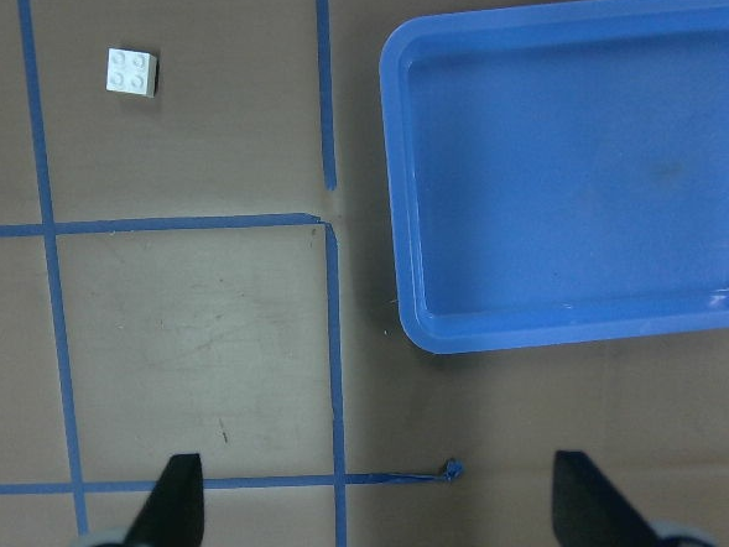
remaining fingertip advance to the blue tray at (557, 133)? Roughly is fine. Use a full sentence.
Projected onto the approach axis, the distance from the fingertips to the blue tray comes to 328 mm.
Checking alignment with the blue tray: does the arm go left or right? Use a full sentence.
The lateral correction needed for the blue tray is to the right.
Vertical offset of the blue tray w.r.t. gripper axis, end-effector frame. Roughly is fine. Use a full sentence.
Viewed through the wrist-mounted camera, the blue tray is displaced vertically from the gripper's boresight by 122 mm up.
